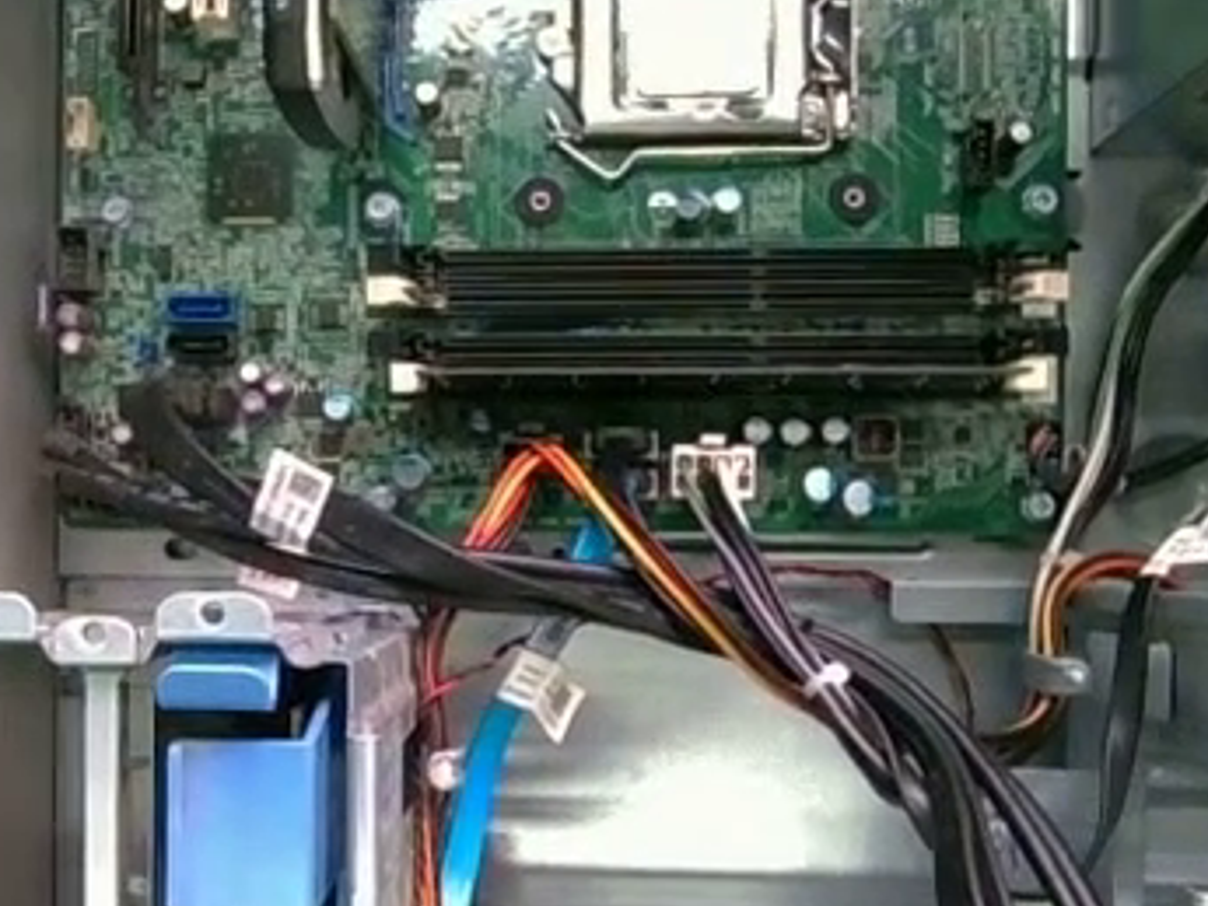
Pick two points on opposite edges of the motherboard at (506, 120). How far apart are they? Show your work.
True size ≈ 24.1 cm
Edge pixels: (64, 120), (1066, 120)
Size in pixels = 1066 - 64 = 1002 px
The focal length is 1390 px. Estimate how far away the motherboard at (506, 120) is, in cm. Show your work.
Distance = focal length · true size / size in pixels = 1390 · 24.1 / 1002 = 33.4 cm
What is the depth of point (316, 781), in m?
0.204
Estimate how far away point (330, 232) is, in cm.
34.0
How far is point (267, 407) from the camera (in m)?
0.338
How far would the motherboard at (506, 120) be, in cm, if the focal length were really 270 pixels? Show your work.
Distance = focal length · true size / size in pixels = 270 · 24.1 / 1002 = 6.5 cm
